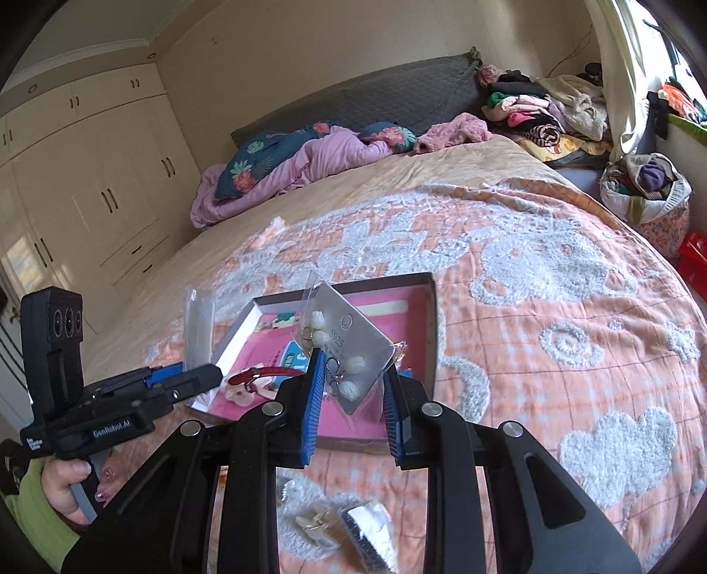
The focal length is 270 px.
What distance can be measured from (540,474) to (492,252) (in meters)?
0.406

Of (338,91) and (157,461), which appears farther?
(338,91)

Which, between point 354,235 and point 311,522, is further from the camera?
point 354,235

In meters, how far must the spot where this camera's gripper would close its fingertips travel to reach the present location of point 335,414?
0.161

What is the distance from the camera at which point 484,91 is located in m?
1.313

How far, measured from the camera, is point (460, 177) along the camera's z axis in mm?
747

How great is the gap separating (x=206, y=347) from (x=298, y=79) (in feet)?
7.935

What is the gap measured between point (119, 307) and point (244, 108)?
2.081 metres

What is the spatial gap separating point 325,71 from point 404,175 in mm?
1570

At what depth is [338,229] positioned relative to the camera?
68.1 cm

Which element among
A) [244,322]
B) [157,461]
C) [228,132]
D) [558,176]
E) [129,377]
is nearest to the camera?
[157,461]

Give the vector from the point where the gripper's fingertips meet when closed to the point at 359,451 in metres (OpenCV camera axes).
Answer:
(0.007, 0.108, 0.084)

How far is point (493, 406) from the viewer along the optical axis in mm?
204

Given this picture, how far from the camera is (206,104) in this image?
6.479ft

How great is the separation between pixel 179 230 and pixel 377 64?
2346 millimetres

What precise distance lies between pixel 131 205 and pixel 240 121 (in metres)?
1.282

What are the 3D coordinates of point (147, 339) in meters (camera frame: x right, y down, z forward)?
(-0.554, 0.135, 0.579)

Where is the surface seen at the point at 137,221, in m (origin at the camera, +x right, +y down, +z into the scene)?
(-1.917, -0.615, 1.821)

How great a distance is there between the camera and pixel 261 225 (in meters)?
1.069

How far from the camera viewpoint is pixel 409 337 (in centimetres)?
31.6

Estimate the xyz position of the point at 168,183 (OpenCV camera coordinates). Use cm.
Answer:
(-184.4, -107.2, 212.3)

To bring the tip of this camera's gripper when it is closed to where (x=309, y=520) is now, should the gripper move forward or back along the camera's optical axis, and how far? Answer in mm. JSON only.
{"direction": "forward", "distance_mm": 36}

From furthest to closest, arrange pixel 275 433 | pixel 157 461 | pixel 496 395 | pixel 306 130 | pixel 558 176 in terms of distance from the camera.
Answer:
pixel 306 130
pixel 558 176
pixel 496 395
pixel 275 433
pixel 157 461

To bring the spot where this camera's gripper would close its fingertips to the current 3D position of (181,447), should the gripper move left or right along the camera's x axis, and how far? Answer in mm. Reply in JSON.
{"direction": "left", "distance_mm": 49}

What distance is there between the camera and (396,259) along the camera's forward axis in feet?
1.548

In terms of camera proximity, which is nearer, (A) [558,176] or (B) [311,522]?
(B) [311,522]

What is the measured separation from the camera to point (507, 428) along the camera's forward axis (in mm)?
63
